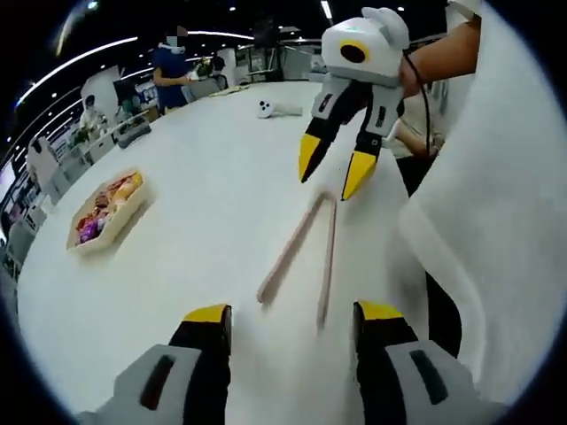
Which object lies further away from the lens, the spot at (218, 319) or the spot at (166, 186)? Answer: spot at (166, 186)
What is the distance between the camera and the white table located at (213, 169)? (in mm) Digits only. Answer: 281
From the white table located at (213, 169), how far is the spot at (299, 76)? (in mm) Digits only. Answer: 6004
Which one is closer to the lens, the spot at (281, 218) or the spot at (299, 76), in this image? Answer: spot at (281, 218)
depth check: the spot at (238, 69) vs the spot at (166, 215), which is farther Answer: spot at (238, 69)
